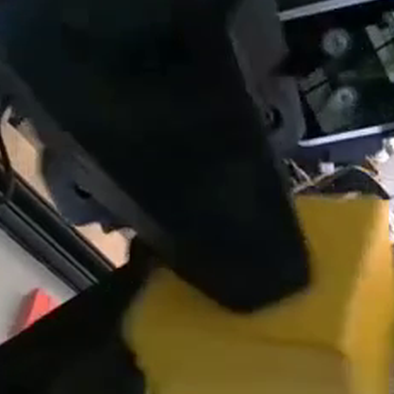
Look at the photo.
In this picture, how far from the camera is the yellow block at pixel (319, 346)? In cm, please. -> 6.8 centimeters
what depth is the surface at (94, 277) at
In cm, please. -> 60.9 centimeters
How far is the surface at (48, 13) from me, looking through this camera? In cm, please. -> 10.9 centimeters
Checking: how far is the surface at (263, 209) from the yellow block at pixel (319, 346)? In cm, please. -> 2.1 centimeters
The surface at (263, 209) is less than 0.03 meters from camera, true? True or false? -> false
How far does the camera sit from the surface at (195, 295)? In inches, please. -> 3.1 inches
